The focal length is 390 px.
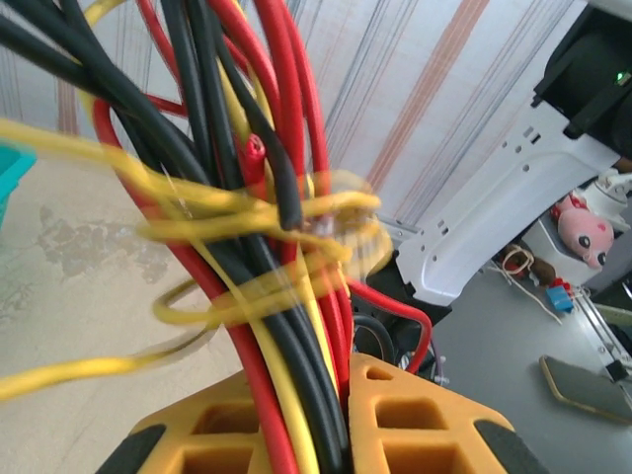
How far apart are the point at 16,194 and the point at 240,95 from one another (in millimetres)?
539

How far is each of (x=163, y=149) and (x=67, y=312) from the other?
411mm

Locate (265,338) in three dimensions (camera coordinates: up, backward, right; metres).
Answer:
(-0.016, -0.060, -0.007)

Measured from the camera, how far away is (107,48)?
0.563 meters

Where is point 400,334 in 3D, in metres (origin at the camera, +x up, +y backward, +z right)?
(-0.102, -0.393, 0.090)

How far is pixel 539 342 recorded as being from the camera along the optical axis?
2.132 ft

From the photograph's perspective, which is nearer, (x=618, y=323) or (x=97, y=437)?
(x=97, y=437)

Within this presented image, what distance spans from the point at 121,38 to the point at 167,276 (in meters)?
0.361

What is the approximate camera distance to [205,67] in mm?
61

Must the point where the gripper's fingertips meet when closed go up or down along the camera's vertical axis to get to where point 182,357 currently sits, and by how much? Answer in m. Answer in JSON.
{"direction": "down", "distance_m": 0.095}

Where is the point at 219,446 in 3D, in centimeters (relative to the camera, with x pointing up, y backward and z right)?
(-3.2, -5.8, -1.4)

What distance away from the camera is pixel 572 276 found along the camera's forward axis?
0.818 meters

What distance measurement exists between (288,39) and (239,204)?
0.028 m

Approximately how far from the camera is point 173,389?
0.376m

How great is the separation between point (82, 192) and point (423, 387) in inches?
21.96

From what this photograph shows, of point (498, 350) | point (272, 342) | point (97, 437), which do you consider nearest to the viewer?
point (272, 342)

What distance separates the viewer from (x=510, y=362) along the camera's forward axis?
584 mm

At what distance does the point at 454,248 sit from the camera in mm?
346

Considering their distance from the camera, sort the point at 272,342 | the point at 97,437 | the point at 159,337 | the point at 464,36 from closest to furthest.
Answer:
the point at 272,342, the point at 97,437, the point at 159,337, the point at 464,36

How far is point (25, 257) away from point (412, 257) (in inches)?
16.35

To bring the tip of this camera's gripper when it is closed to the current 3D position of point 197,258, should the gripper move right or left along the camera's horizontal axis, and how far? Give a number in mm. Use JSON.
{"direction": "left", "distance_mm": 20}

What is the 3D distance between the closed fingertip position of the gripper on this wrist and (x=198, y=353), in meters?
0.355

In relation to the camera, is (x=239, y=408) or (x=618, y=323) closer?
(x=239, y=408)

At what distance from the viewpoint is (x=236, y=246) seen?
0.063m

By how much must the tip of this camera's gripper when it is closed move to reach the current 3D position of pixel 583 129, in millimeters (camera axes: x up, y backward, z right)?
(106, -168, 186)

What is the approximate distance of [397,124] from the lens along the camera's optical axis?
62.7cm

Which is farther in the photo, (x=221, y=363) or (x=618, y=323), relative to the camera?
(x=618, y=323)
